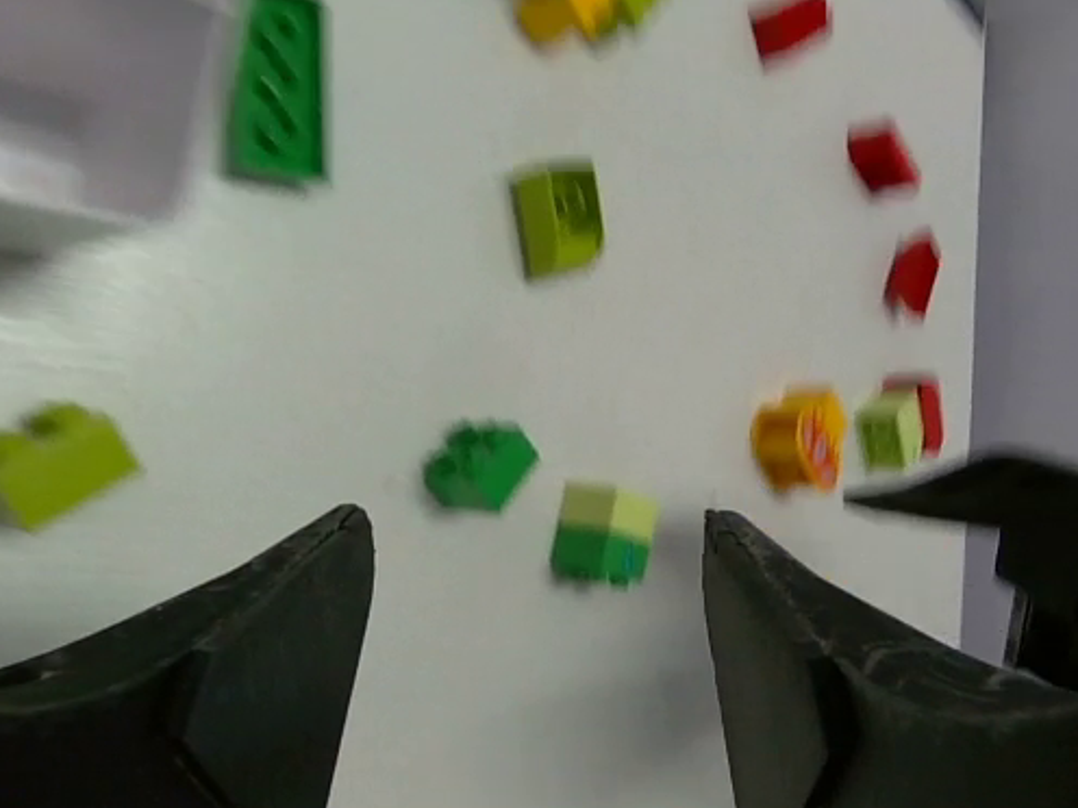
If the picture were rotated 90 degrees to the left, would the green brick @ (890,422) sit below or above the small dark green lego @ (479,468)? Above
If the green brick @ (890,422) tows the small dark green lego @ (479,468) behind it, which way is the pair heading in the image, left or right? Right
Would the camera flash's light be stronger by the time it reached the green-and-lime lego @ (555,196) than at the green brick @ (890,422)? Yes
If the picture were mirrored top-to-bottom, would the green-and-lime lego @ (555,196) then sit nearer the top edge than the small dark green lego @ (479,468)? No
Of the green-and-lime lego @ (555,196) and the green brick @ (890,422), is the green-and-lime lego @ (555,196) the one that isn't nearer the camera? No
